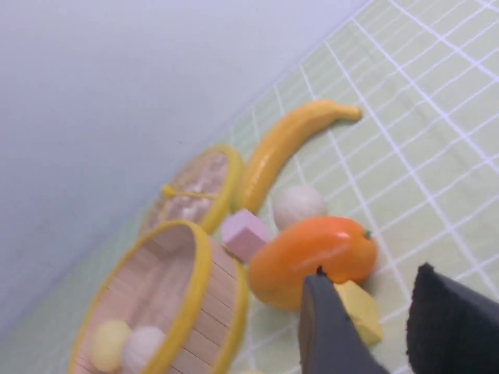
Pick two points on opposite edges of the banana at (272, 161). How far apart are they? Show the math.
Real size ~ 15.5 cm
Endpoints: (234, 197), (337, 103)
Size in pixels = sqrt((337 - 234)**2 + (197 - 103)**2) = 139 px
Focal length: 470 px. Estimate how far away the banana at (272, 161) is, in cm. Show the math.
Distance from the camera = focal length * real size / size in pixels = 470 * 15.5 / 139 = 52.4 cm
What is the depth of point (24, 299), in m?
1.002
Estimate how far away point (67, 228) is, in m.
0.911
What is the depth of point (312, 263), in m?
0.352
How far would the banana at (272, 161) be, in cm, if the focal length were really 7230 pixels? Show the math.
Distance from the camera = focal length * real size / size in pixels = 7230 * 15.5 / 139 = 806.2 cm
